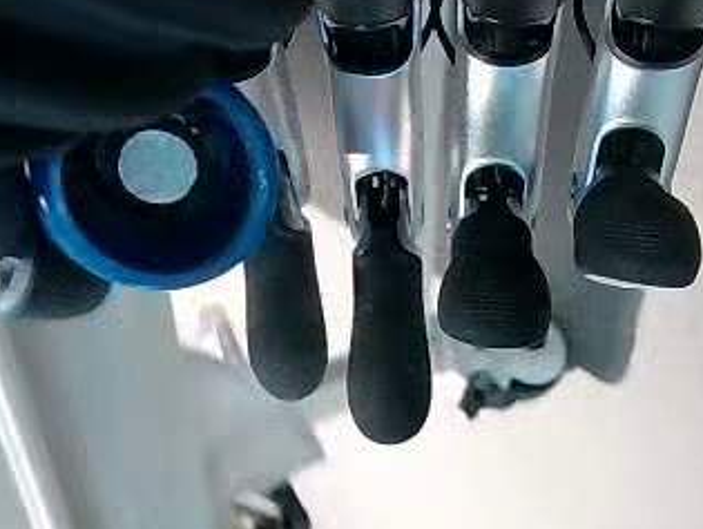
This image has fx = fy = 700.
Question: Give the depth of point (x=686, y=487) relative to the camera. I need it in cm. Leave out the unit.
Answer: 58.9

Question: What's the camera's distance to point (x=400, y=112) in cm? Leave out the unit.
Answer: 14.0

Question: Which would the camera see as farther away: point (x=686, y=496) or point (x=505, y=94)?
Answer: point (x=686, y=496)

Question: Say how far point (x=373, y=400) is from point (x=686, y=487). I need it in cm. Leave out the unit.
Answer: 58.4

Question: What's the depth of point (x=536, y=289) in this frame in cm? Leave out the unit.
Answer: 12.9

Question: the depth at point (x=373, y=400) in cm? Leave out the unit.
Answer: 11.6

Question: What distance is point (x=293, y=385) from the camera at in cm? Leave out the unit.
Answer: 12.4

